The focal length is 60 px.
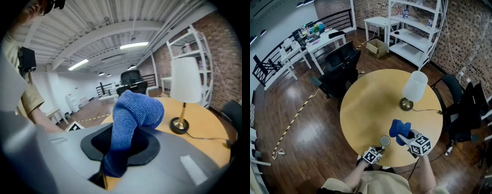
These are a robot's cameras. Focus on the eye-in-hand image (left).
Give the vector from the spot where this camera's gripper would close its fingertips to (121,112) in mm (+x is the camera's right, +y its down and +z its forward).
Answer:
(8, -31, -35)

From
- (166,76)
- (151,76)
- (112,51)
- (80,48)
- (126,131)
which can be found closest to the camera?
(126,131)

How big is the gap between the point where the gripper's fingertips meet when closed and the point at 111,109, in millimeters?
2142

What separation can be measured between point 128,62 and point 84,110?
4.499 m

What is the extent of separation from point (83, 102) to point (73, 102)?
845 mm

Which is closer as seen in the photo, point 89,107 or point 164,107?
point 164,107

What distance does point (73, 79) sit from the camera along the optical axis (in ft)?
9.533

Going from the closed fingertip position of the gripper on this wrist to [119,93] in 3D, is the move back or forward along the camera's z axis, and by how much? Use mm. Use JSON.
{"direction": "forward", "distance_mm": 762}

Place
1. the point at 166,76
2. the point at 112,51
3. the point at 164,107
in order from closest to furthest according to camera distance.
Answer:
the point at 164,107
the point at 166,76
the point at 112,51

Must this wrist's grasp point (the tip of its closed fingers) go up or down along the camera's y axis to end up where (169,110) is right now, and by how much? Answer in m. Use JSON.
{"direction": "down", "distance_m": 0.082}

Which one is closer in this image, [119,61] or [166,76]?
[166,76]

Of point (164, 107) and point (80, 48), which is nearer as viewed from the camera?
point (164, 107)

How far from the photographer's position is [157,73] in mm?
3234

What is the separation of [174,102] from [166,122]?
0.311 m

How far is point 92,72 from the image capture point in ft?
15.366

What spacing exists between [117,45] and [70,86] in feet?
11.494

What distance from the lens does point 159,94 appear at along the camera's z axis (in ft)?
7.852

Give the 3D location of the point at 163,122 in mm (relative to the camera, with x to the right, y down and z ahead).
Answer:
(292, 189, 325)

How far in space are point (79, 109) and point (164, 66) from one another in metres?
5.188

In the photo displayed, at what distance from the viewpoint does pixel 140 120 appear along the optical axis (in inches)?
2.65

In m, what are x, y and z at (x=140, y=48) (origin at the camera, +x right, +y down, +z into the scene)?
(1.137, -2.764, 2.755)

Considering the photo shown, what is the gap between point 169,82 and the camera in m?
2.219

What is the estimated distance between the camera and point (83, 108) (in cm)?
282.1

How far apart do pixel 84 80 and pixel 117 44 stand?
3.310 metres

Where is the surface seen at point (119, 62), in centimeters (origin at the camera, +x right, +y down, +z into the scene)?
(-16.4, -259.0, 415.0)

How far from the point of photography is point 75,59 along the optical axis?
232.8cm

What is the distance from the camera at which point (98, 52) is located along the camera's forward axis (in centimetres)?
261.1
